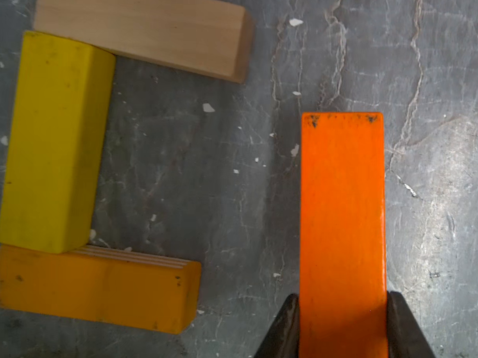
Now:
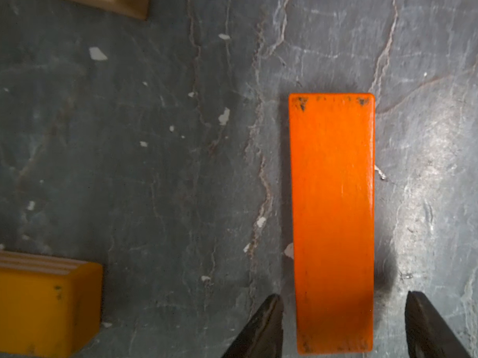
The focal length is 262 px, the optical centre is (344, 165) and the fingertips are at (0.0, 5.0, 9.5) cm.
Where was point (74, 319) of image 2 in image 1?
[186, 303]
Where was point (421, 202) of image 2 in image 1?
[444, 214]
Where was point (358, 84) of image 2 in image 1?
[394, 125]
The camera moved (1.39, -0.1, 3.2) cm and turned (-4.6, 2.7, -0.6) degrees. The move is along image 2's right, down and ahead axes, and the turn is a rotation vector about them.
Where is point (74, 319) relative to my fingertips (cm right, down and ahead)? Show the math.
In image 1: (186, 303)
Lens distortion: small
Without the rotation = (186, 303) rotated by (4.6, -2.7, 0.6) degrees = (174, 279)
Disparity in x = 174 − 74 = 100 px
Pixels from centre = 174 − 344 = -170 px
Depth = (focal length × move right − pixels from centre × move ahead) / disparity = (262 × 1.39 − (-170) × 3.2) / 100 = (364.18 − (-544)) / 100 = 908.18 / 100 = 9.1 cm
Right of the camera ≈ -9.4 cm
Down from the camera ≈ 5.0 cm
Offset = (right, down, depth) − fingertips = (-9.4, 5.0, 9.1) − (0.0, 5.0, 9.5) = (-9.4, 0.0, -0.4) cm
If I closed now, would that point be between the fingertips? no
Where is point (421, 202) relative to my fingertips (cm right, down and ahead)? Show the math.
In image 1: (444, 214)
Lens distortion: small
Without the rotation = (444, 214) rotated by (4.6, -2.7, 0.6) degrees = (429, 193)
Disparity in y = 193 − 202 = -9 px, too small to triangulate
Depth by eye ≈ 10.6 cm
Right of the camera = (x − centre x) × depth / focal length = (421 − 344) × 10.6 / 262 = 3.1 cm
Down from the camera = (y − centre y) × depth / focal length = (202 − 165) × 10.6 / 262 = 1.5 cm
Offset = (right, down, depth) − fingertips = (3.1, 1.5, 10.6) − (0.0, 5.0, 9.5) = (3.1, -3.5, 1.1) cm
If I closed now, would that point be between the fingertips? no
